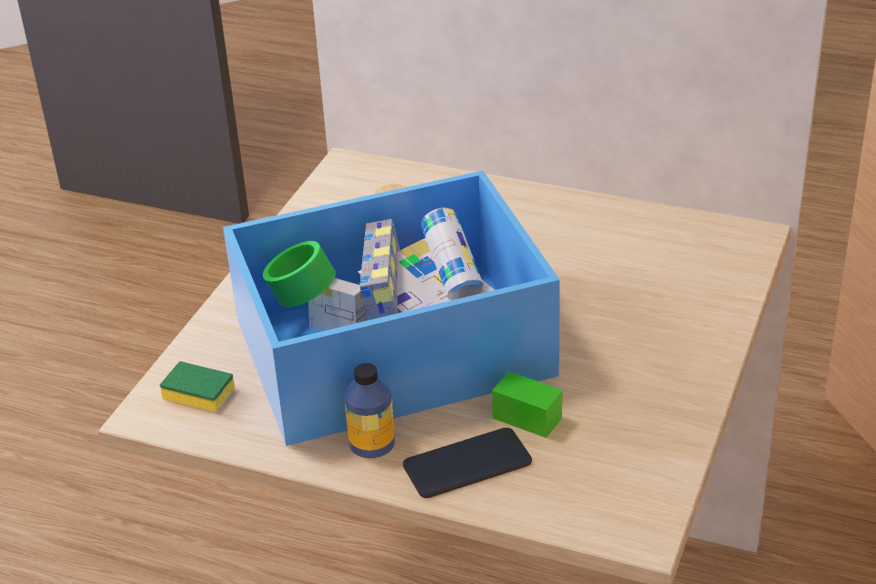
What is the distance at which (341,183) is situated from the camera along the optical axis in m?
2.545

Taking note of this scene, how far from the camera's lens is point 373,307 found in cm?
206.6

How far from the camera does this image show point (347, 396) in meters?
1.956

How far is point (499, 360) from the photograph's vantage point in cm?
206.1

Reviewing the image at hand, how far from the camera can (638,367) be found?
6.965 feet

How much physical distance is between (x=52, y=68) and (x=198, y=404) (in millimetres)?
1906

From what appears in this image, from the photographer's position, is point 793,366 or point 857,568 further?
point 793,366

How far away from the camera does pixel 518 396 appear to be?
2006 millimetres

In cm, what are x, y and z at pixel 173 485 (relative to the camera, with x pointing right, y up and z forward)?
(-54.1, -39.7, 304.8)

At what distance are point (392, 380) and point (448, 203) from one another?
348mm

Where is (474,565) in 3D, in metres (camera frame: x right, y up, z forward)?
(0.071, -0.521, 2.840)

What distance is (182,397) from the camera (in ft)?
6.851

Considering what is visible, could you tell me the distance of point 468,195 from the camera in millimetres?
2247

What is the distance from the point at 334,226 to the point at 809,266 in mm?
1717

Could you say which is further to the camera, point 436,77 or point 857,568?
point 857,568

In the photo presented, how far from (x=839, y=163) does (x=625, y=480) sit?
2220 mm

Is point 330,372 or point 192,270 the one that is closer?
point 330,372
